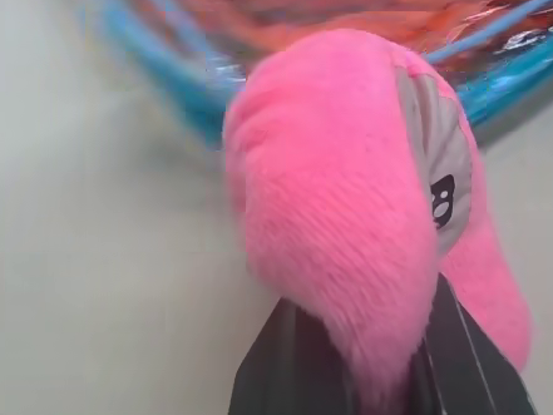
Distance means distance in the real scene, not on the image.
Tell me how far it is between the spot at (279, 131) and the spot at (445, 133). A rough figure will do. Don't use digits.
Four centimetres.
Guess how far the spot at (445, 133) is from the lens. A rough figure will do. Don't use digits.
Nine centimetres.
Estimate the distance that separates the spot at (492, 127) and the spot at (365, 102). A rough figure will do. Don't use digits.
Twelve centimetres.
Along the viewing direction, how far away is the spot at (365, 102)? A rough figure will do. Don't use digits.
Seven centimetres.
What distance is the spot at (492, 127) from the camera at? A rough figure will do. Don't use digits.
Seventeen centimetres.
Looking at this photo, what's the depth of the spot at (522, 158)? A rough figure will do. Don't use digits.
Sixteen centimetres.
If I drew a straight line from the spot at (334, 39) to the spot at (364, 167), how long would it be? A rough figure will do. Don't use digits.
Three centimetres.
